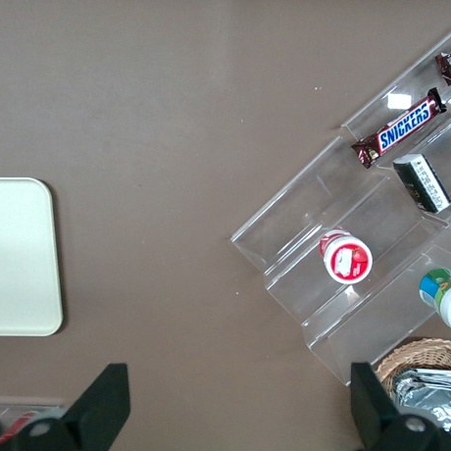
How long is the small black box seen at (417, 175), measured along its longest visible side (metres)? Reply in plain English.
It's 0.075 m long.
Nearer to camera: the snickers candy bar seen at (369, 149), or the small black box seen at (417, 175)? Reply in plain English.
Closer: the small black box
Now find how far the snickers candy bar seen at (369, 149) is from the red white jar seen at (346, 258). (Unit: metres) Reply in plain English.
Approximately 0.181 m.
